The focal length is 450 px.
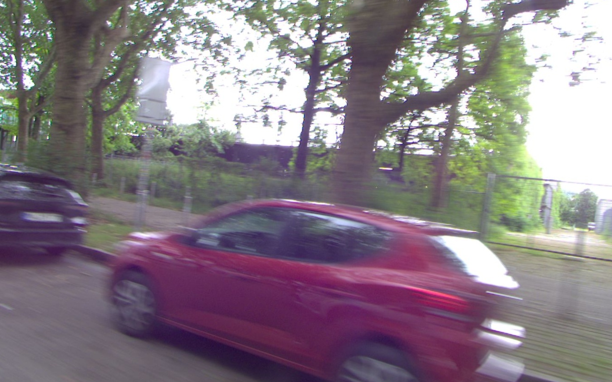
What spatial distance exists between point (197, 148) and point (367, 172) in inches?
1470

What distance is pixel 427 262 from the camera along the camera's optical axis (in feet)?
10.2

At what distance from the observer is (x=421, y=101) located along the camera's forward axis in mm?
7373

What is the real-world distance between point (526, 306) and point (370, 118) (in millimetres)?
3949

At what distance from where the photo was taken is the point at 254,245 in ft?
14.7

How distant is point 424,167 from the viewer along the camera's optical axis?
88.8ft

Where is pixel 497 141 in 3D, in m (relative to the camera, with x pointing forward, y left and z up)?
(23.92, -10.39, 2.56)

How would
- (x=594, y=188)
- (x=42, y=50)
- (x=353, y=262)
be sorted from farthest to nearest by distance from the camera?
(x=42, y=50) > (x=594, y=188) > (x=353, y=262)

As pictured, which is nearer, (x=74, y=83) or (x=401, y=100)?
(x=401, y=100)

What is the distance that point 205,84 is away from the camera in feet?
98.9

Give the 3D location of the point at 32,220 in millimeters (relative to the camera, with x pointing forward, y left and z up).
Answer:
(6740, 4009, -416)

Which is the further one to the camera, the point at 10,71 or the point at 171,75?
the point at 10,71

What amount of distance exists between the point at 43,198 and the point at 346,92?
16.0ft

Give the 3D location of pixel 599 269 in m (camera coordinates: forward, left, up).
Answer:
(13.06, -8.79, -2.27)

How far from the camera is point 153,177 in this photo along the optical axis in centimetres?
2558

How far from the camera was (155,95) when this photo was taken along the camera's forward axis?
28.8ft

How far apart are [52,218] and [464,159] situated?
23572 millimetres

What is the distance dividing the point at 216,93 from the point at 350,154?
24670mm

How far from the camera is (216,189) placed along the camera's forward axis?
2277 centimetres

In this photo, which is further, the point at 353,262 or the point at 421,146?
the point at 421,146

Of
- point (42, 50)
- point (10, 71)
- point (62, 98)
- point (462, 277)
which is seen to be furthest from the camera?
point (42, 50)

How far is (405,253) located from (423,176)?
972 inches

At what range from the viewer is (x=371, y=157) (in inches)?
274
